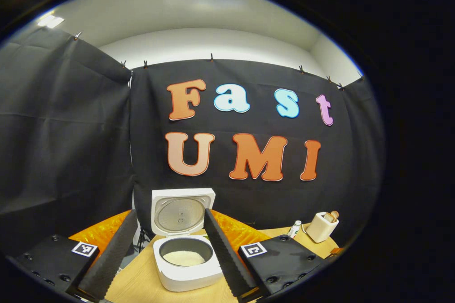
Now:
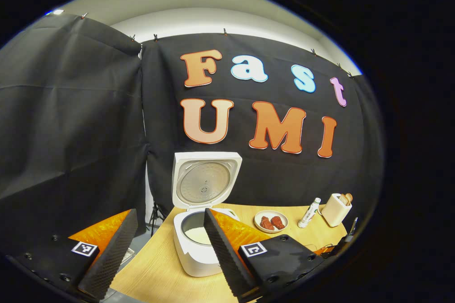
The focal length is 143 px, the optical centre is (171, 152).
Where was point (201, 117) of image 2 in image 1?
[184, 151]
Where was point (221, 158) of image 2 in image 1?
[195, 195]
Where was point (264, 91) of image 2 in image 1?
[245, 122]
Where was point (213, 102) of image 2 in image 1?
[195, 136]
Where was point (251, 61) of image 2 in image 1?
[234, 90]
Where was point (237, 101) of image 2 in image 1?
[218, 134]
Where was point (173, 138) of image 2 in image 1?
[158, 169]
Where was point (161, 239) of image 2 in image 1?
[144, 259]
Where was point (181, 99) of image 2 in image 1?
[165, 132]
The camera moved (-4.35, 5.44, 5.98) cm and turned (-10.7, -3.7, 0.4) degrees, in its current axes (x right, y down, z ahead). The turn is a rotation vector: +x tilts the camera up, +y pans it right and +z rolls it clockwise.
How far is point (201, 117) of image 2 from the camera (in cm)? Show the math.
Same point in image 1: (184, 151)
Lens distortion: too large to triangulate
Depth ≈ 83.5 cm
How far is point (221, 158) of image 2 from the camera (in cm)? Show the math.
Same point in image 1: (195, 195)
Lens distortion: too large to triangulate
Depth ≈ 40.0 cm
